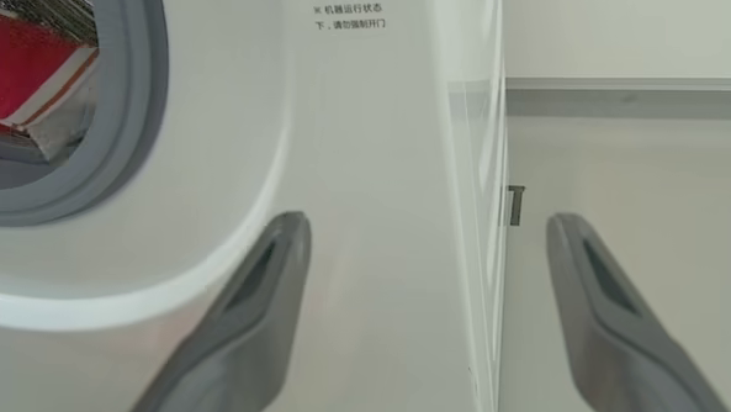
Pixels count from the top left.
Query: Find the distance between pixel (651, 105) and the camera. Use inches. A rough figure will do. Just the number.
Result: 35
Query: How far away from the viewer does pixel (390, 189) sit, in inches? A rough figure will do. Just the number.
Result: 11
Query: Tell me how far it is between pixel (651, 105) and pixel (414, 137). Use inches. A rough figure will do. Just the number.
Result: 30
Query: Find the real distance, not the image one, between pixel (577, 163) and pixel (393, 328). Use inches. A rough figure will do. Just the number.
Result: 22
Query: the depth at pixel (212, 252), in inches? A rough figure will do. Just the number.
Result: 14
